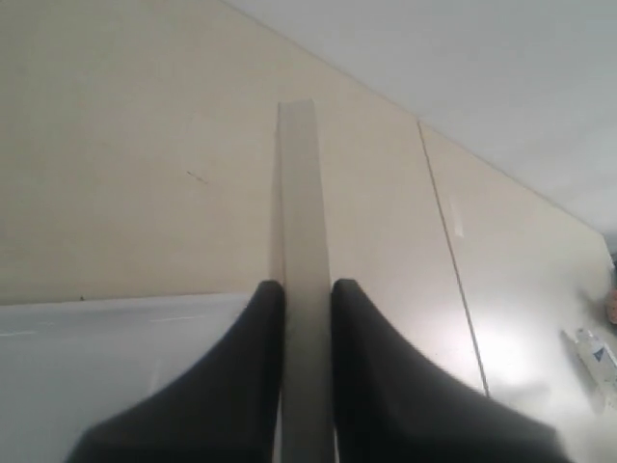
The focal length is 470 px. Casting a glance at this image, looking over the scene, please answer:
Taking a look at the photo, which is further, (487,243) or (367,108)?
(487,243)

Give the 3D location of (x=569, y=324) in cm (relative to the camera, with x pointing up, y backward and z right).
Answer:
(-24.9, -104.4, 57.2)

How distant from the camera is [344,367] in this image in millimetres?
95

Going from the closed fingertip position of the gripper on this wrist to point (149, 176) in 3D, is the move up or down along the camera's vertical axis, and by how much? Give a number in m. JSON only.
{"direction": "up", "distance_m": 0.059}

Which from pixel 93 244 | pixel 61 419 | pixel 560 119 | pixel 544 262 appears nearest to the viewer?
pixel 61 419

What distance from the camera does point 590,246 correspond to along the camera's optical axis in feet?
4.833

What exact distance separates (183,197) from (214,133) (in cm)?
8.5

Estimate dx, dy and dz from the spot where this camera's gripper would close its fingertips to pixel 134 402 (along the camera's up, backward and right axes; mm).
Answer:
(-92, -189, -113)

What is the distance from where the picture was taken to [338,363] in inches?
3.98

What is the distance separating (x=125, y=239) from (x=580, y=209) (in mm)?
1335

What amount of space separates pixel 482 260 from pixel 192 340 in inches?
23.99

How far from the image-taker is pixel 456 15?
1.981ft

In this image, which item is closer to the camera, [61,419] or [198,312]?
[61,419]

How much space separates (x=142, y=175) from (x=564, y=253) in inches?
46.02

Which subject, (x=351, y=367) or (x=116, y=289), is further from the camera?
(x=116, y=289)

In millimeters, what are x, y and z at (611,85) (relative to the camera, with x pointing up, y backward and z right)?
(201, -774, 493)

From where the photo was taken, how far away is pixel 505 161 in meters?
1.018

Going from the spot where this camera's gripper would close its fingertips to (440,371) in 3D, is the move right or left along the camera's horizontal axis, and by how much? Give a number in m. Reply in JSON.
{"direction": "right", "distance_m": 0.019}

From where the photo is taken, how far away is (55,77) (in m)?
0.357

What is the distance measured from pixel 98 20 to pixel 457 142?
0.694 metres

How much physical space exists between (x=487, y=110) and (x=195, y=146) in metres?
0.574

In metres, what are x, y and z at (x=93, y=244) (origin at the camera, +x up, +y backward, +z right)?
(-0.024, -0.332, -0.148)

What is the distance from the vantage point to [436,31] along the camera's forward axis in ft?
2.056

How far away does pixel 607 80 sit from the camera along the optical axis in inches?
29.87

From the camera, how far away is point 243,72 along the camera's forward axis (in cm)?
52.6

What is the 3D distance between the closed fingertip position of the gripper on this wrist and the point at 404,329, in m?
0.483

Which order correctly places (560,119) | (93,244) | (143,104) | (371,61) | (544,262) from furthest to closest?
(544,262) → (560,119) → (371,61) → (143,104) → (93,244)
